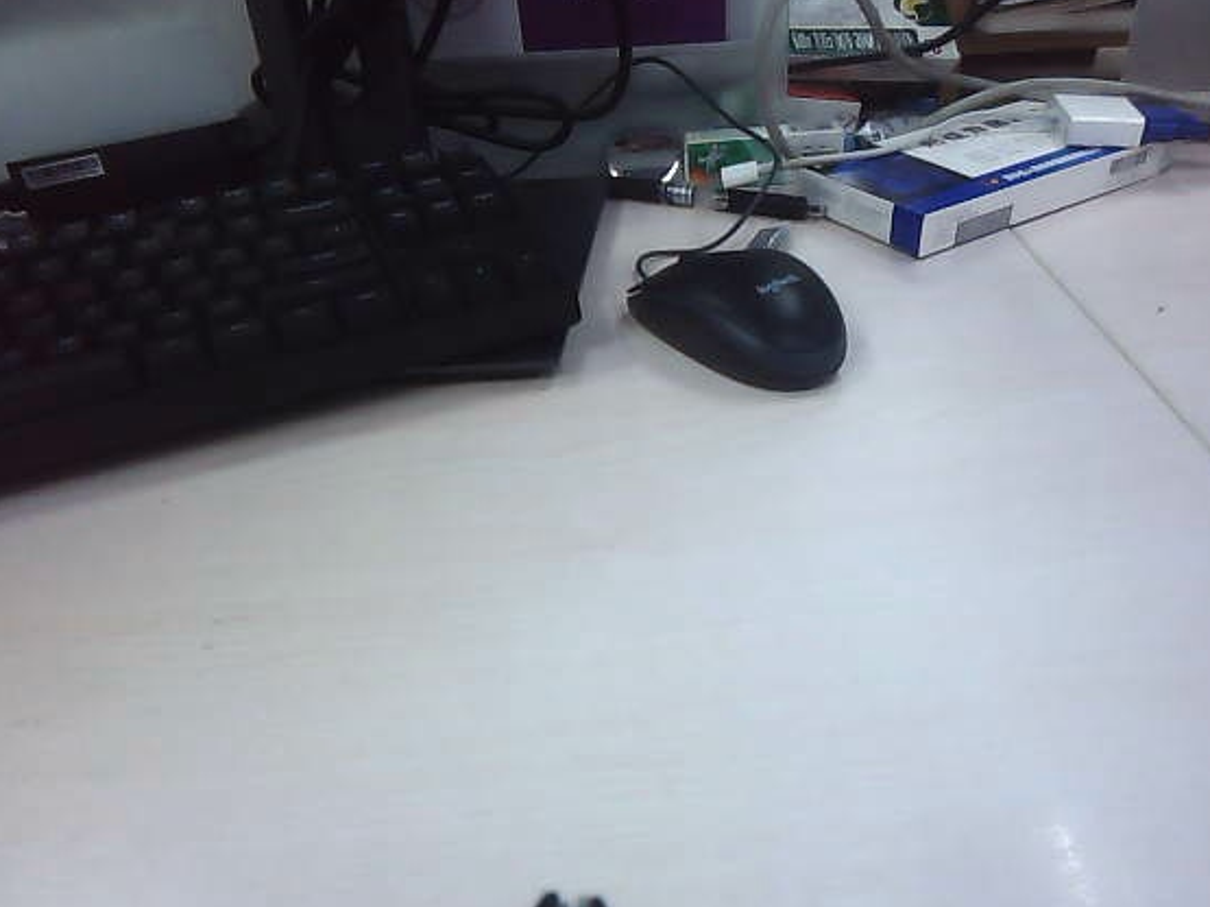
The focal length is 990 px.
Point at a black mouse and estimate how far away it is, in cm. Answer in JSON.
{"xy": [748, 319], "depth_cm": 39.1}
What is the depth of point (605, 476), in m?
0.358
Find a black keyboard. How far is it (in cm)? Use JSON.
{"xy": [216, 273], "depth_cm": 40.4}
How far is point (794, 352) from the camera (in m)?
0.386
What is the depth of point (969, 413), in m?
0.380
